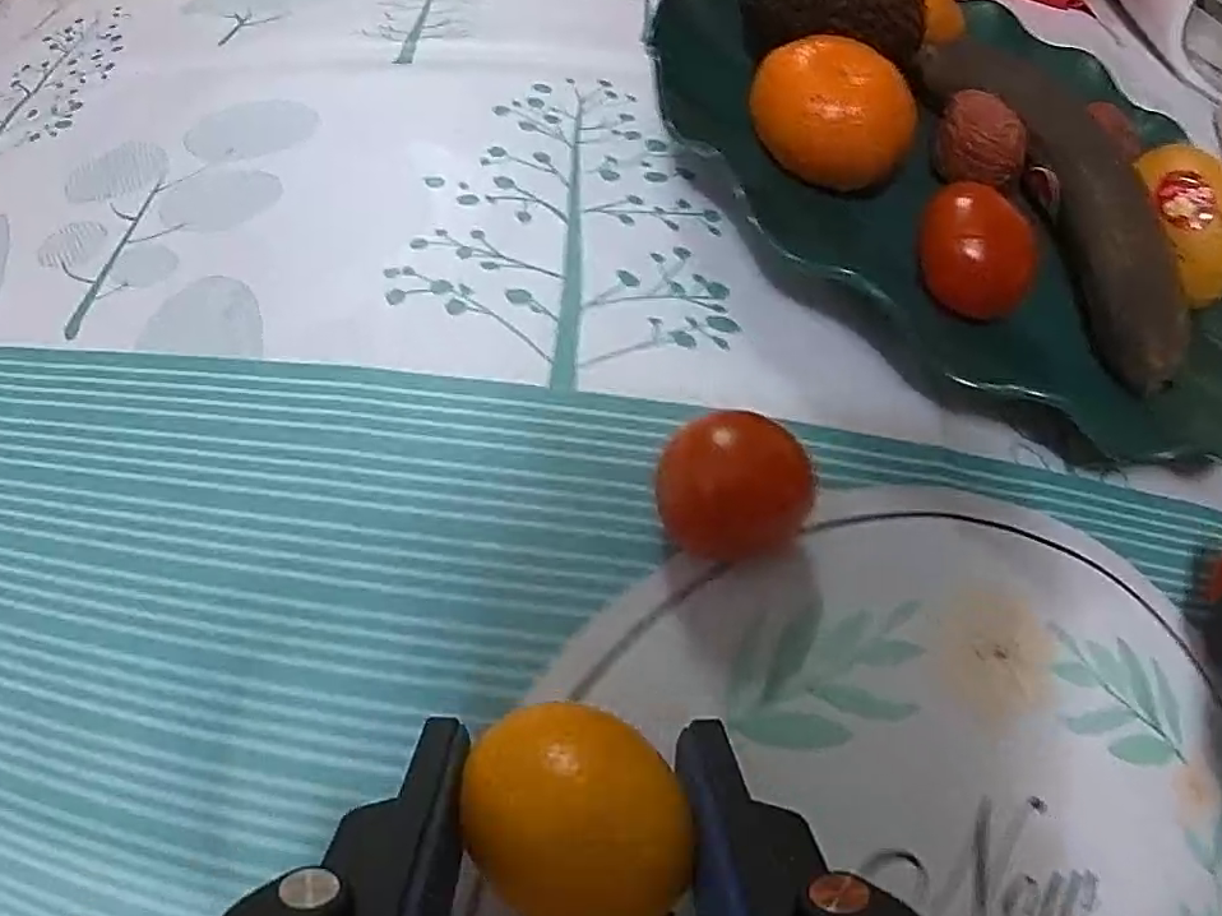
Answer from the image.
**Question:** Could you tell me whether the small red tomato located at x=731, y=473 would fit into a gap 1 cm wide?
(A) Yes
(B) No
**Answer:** B

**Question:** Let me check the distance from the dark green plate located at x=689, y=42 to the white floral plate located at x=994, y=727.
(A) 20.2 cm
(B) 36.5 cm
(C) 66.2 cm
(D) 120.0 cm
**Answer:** A

